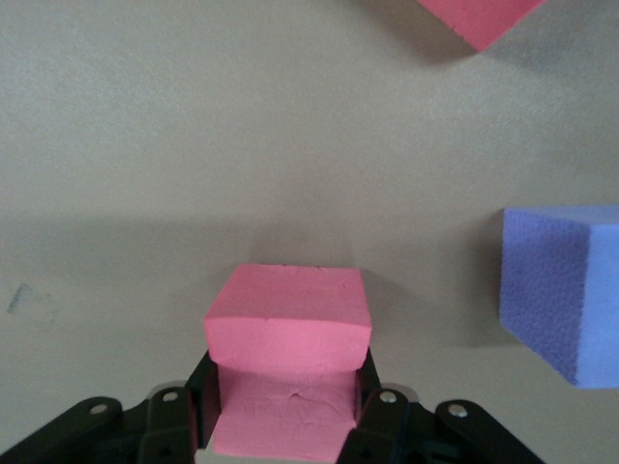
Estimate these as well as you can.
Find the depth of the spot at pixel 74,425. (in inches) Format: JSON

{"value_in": 3.9}

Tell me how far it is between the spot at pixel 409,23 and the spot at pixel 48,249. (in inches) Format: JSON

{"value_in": 8.3}

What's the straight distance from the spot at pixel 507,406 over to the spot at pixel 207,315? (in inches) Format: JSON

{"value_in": 6.5}

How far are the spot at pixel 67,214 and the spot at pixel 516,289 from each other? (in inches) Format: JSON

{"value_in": 8.7}

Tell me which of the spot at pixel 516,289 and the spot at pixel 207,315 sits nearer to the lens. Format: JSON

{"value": "spot at pixel 207,315"}

